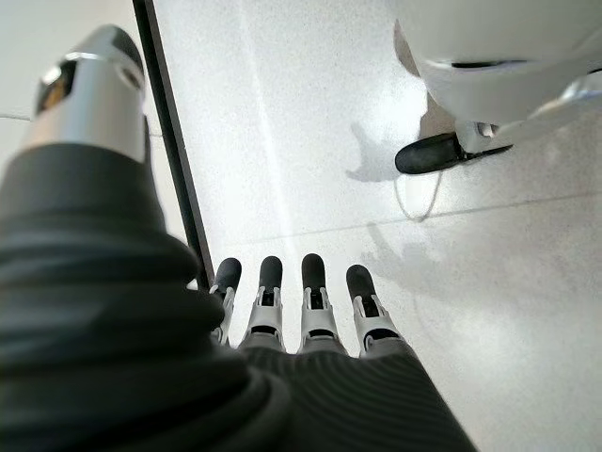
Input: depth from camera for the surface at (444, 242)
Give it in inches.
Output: About 22.7 in.
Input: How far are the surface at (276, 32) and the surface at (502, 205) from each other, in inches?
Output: Just about 21.9 in.
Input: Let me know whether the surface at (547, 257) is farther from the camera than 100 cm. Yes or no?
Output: No.
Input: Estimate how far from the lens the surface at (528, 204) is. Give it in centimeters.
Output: Its depth is about 52.6 cm.
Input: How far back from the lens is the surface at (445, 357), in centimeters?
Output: Maybe 59.2 cm.
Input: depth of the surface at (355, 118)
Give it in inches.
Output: The surface at (355, 118) sits about 24.2 in away.
